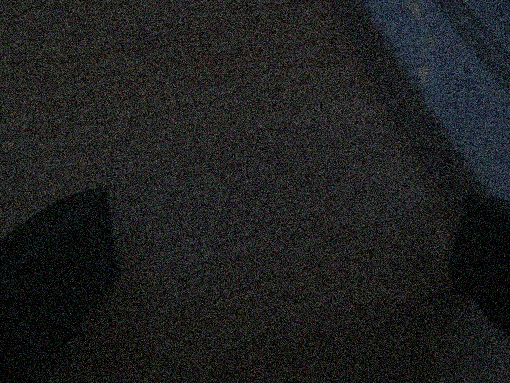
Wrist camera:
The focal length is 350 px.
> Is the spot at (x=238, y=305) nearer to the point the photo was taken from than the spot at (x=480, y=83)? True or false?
true
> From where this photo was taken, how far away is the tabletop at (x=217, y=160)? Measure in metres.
0.112 metres
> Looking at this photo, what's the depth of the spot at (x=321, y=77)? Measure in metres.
0.127 metres
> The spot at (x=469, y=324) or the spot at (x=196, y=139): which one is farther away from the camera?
the spot at (x=196, y=139)
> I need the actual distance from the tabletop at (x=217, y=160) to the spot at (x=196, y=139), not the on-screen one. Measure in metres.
0.011 metres
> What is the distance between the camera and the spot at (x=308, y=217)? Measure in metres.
0.104 metres
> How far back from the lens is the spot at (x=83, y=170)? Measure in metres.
0.109 metres
